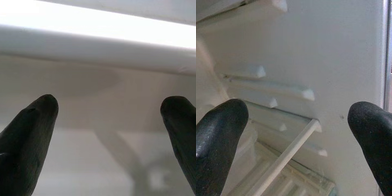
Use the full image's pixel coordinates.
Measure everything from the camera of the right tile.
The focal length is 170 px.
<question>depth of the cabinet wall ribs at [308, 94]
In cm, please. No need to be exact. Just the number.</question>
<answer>22</answer>
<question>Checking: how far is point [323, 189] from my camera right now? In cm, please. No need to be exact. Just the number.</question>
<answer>32</answer>
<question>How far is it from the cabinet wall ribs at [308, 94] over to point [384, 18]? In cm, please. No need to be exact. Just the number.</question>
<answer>12</answer>
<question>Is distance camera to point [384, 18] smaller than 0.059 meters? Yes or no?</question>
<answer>No.</answer>
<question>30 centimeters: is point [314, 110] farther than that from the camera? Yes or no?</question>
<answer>No.</answer>
